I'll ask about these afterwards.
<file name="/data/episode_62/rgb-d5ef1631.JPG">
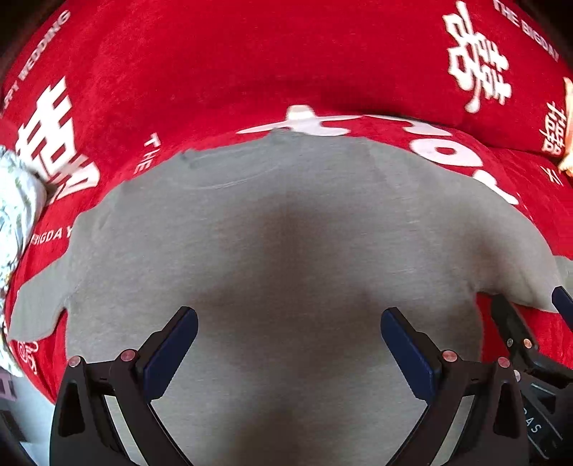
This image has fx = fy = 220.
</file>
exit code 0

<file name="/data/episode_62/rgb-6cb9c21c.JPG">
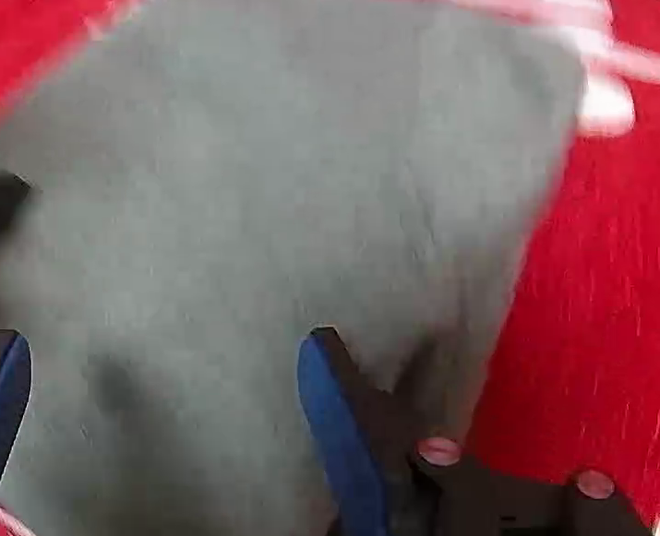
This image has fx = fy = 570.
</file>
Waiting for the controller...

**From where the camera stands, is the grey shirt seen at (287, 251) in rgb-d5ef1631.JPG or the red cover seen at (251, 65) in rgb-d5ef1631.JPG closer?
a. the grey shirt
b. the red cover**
a.

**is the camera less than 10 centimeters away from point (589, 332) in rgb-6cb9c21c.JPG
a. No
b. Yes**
a.

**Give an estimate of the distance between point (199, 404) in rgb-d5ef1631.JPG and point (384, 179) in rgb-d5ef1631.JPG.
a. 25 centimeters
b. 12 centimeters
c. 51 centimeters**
a.

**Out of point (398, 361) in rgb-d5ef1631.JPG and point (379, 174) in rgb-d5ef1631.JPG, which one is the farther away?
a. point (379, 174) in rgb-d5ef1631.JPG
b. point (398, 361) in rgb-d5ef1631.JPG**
a.

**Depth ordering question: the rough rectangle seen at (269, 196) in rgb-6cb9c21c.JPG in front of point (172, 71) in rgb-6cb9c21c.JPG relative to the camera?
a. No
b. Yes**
b.

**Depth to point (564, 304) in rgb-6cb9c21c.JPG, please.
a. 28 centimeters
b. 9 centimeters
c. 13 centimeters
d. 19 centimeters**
d.

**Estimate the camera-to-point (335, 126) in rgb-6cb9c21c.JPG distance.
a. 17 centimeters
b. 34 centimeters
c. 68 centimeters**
a.

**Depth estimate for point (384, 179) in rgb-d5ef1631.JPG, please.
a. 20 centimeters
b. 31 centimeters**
a.

